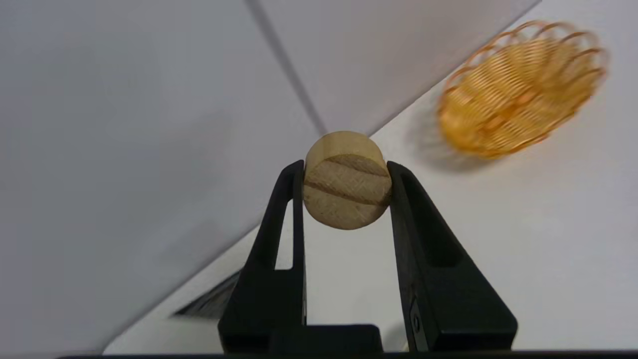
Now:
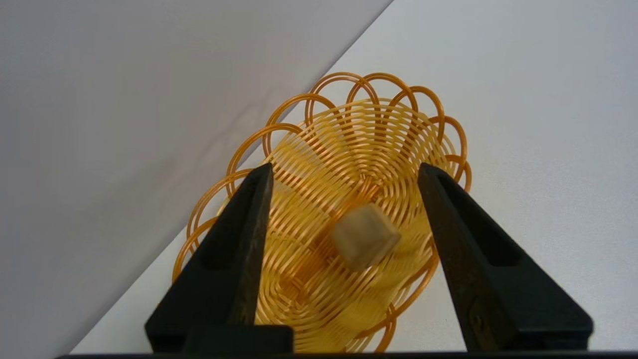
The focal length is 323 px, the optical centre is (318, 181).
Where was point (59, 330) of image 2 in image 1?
[359, 132]
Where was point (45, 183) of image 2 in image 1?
[399, 51]
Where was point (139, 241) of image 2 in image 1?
[400, 99]
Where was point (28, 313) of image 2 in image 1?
[361, 115]
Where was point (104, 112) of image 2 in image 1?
[429, 24]
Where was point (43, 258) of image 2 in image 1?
[379, 88]
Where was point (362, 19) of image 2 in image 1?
out of view
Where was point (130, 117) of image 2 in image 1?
[433, 28]
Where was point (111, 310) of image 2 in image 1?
[375, 134]
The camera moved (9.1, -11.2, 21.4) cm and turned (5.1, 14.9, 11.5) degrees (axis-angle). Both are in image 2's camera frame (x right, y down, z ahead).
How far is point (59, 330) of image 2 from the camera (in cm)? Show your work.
In image 1: (359, 132)
Lens distortion: small
Corrected for the turn = (359, 132) rotated by (-5.1, -14.9, -11.5) degrees = (267, 162)
Disparity in x = 267 - 59 = 208 px
Pixels from centre = 267 - 318 = -51 px
Depth = (focal length * move right - pixels from centre * move ahead) / disparity = (323 * 9.1 - (-51) * 21.4) / 208 = (2939.3 - (-1091.4)) / 208 = 4030.7 / 208 = 19.4 cm
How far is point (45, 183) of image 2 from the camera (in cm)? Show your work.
In image 1: (399, 51)
Lens distortion: small
Corrected for the turn = (399, 51) rotated by (-5.1, -14.9, -11.5) degrees = (290, 81)
Disparity in x = 290 - 45 = 245 px
Pixels from centre = 290 - 318 = -28 px
Depth = (focal length * move right - pixels from centre * move ahead) / disparity = (323 * 9.1 - (-28) * 21.4) / 245 = (2939.3 - (-599.2)) / 245 = 3538.5 / 245 = 14.4 cm
